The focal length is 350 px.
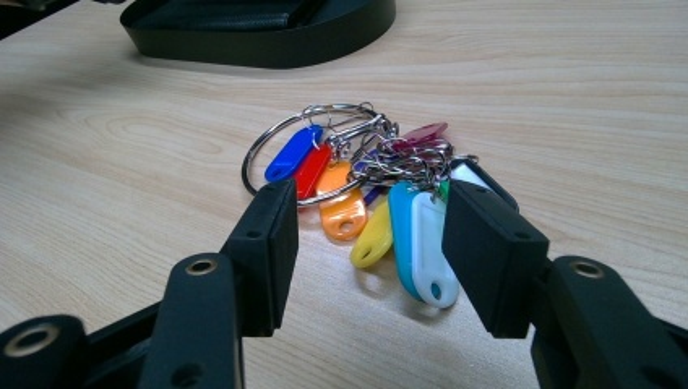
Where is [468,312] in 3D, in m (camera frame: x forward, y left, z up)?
(0.129, -0.046, -0.043)

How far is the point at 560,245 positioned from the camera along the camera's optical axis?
139 millimetres

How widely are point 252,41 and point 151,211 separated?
0.497 feet

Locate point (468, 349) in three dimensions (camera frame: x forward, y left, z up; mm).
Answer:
(120, -43, -53)

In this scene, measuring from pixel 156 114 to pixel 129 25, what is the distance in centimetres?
16.5

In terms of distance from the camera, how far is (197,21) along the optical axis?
1.100 ft

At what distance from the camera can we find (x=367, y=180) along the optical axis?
0.164m

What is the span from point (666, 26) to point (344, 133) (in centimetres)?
21.8

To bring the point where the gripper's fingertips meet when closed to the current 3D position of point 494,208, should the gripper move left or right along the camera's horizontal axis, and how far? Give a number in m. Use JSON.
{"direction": "right", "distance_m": 0.027}

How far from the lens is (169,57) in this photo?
334 mm

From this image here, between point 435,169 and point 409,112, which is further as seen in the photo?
point 409,112

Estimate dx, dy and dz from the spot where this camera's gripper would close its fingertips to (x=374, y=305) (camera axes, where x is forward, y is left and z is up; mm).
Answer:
(24, -3, -37)

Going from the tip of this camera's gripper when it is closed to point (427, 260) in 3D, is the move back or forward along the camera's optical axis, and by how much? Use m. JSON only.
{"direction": "forward", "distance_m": 0.018}

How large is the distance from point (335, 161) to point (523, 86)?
4.88 inches

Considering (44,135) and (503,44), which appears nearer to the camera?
(503,44)

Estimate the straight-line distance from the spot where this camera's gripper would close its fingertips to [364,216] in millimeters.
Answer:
47

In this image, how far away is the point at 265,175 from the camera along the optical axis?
194 millimetres

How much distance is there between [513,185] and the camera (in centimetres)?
16.3

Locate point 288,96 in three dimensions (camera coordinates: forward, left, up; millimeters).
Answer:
(251, 39, 70)

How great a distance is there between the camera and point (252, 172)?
0.665 ft

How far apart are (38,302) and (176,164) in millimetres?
98

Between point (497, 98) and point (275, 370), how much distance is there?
0.607 feet

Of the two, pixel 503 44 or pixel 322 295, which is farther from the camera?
pixel 503 44

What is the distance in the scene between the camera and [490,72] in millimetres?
225

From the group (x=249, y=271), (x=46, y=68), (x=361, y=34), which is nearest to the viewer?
(x=249, y=271)

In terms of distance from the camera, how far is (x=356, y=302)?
139 mm

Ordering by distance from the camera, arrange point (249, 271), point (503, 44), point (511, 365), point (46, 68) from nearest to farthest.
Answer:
1. point (249, 271)
2. point (511, 365)
3. point (503, 44)
4. point (46, 68)
